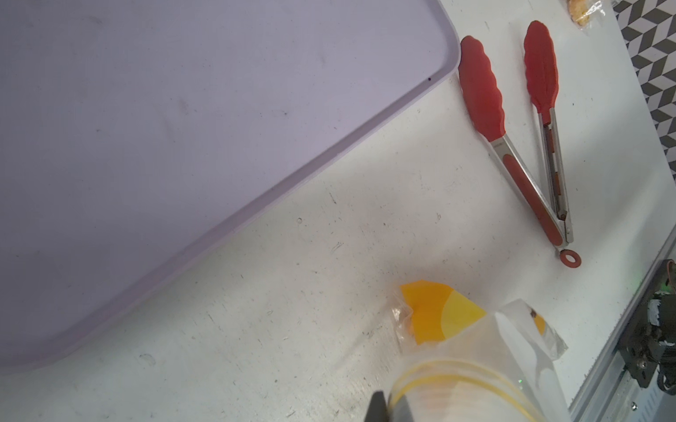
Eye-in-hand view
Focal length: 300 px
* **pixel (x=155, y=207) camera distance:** 0.184 meters
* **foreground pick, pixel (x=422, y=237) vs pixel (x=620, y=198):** Pixel (x=422, y=237)
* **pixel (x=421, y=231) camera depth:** 0.252 meters
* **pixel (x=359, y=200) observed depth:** 0.235 meters
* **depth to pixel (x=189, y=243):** 0.186 meters
